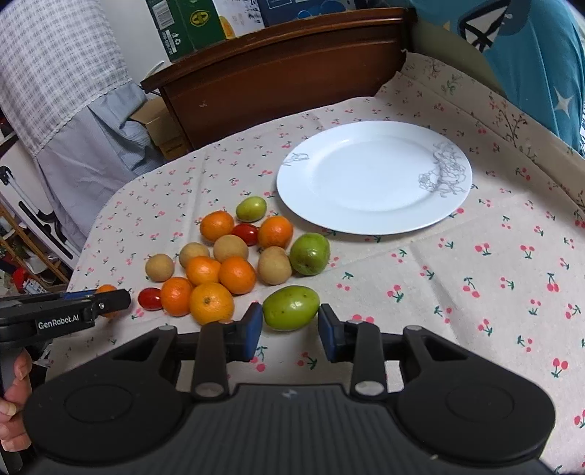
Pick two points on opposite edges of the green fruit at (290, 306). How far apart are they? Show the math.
True span ≈ 2.6 cm
Edge pixels: (288, 285), (294, 330)
Span in pixels = sqrt((294 - 288)^2 + (330 - 285)^2) = 45 px
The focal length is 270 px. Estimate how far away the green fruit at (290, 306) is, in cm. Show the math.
Distance = focal length * true span / span in pixels = 270 * 2.6 / 45 = 15.6 cm
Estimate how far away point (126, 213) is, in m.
0.377
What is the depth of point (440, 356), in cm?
7.2
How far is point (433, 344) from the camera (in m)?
0.076
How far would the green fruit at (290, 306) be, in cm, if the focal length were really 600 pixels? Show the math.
Distance = focal length * true span / span in pixels = 600 * 2.6 / 45 = 34.7 cm
